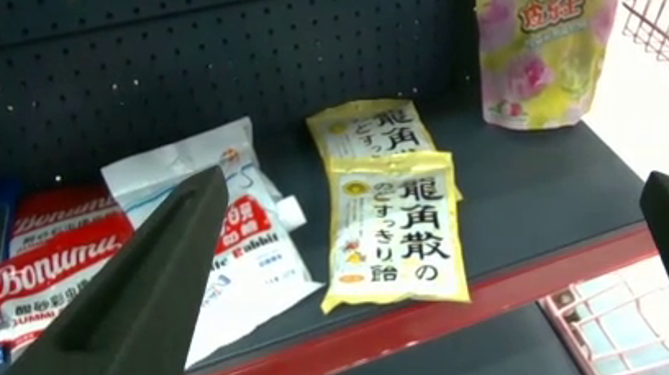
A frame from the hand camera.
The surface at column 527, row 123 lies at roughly 610 mm from the camera.
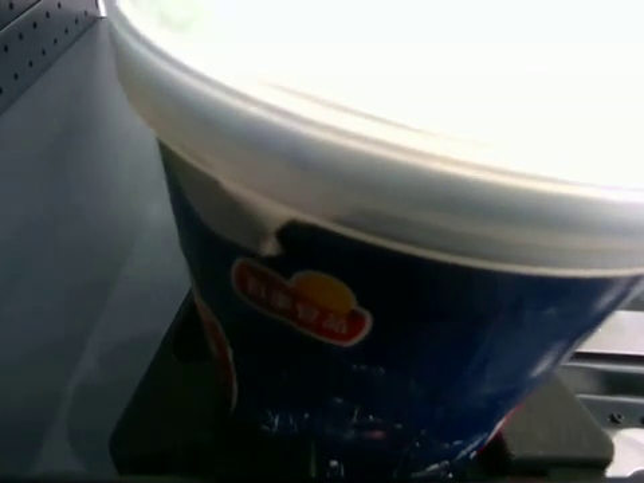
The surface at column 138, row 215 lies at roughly 274 mm from the camera.
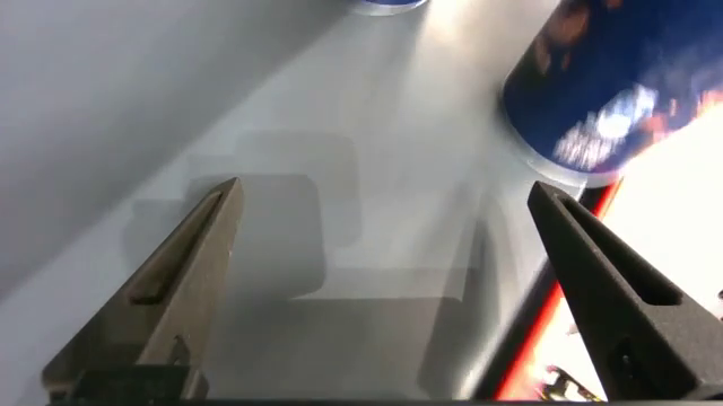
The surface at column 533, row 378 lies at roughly 122 mm from the camera.
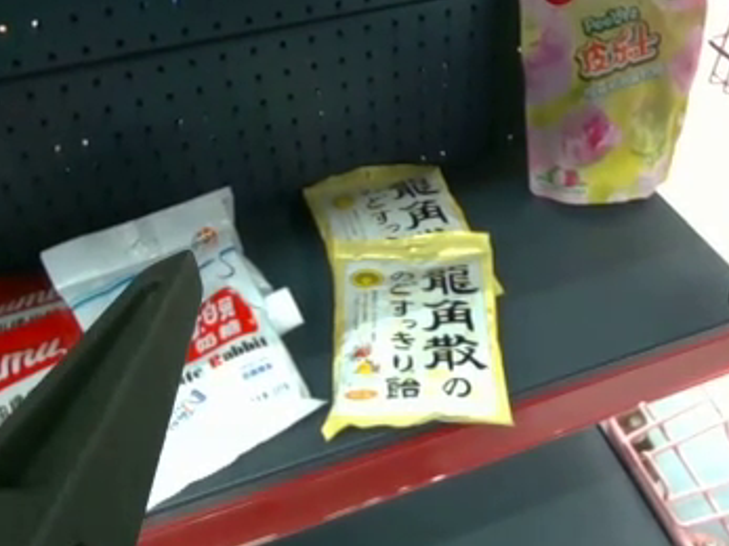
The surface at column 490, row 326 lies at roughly 505 mm from the camera.
